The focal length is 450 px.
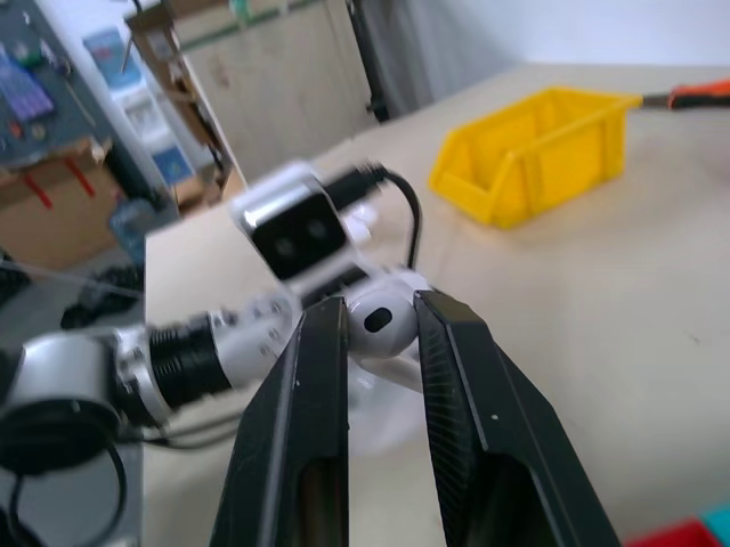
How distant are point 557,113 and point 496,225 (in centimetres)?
17.6

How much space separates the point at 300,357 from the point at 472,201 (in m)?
0.401

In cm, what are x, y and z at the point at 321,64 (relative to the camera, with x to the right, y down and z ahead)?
(-9.0, -49.1, 104.7)

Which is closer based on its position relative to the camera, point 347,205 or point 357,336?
point 357,336

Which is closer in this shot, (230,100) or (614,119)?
(614,119)

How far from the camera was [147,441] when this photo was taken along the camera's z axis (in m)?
0.298

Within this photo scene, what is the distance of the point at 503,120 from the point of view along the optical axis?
0.504 metres

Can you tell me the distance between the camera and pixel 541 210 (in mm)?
433

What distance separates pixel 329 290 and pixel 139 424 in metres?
0.152

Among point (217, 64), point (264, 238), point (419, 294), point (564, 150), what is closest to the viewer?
point (419, 294)

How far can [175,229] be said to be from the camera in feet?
2.380

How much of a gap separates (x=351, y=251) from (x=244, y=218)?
54mm

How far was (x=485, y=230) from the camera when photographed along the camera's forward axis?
43.7 centimetres

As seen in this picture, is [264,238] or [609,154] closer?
[264,238]

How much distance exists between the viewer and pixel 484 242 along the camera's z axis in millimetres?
420

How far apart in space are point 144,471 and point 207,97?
2.978 ft

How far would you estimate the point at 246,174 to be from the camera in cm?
114.5

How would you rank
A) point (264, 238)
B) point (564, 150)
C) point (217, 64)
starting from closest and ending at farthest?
point (264, 238) < point (564, 150) < point (217, 64)

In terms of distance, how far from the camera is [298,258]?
207mm

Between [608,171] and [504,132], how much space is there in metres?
0.122

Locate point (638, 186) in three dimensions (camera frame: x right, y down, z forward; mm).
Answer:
(263, -81, 417)

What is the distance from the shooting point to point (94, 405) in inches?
9.28

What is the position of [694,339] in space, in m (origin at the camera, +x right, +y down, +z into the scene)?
(0.203, 0.040, 0.267)
